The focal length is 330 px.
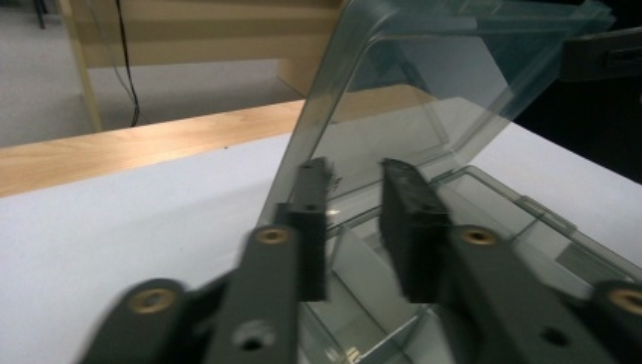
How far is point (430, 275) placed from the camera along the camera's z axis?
8.4cm

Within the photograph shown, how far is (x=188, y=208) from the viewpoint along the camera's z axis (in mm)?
240

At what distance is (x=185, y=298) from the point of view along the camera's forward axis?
62mm

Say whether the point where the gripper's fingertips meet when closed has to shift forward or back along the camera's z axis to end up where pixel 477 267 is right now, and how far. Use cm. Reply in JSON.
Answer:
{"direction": "back", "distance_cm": 4.8}

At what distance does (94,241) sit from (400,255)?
0.662ft

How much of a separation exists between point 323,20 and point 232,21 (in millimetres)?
443

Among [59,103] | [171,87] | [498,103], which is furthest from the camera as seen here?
[171,87]

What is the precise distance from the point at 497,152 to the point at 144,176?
0.377 meters

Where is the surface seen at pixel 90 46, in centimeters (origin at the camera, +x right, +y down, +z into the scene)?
(-82.6, -48.5, 116.4)

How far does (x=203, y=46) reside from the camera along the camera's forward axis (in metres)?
1.366

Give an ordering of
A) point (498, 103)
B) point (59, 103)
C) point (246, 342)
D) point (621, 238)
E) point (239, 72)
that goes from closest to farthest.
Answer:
point (246, 342) → point (498, 103) → point (621, 238) → point (59, 103) → point (239, 72)

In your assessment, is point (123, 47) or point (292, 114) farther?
point (123, 47)

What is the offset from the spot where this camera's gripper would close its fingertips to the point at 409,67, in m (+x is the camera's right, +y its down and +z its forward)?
(0.025, -0.047, 0.018)

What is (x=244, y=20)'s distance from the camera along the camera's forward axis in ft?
4.542

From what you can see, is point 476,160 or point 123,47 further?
point 123,47

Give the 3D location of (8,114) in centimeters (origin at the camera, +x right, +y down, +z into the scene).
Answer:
(-140.6, -30.3, 146.8)

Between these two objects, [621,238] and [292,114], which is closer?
[621,238]

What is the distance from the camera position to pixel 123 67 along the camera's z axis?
4.135 ft

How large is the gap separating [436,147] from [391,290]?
0.119 metres

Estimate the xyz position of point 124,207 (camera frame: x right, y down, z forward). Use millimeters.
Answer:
(-140, 18, 232)

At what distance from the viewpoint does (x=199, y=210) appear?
9.50 inches

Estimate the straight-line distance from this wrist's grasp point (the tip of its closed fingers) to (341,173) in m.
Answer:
0.077

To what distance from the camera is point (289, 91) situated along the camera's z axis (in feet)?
6.924

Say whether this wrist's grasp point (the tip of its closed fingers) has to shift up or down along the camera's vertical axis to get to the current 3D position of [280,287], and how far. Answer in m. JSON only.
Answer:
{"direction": "down", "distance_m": 0.017}

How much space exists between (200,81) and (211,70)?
0.615 ft

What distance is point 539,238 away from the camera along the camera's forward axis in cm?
23.2

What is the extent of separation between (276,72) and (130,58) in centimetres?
118.2
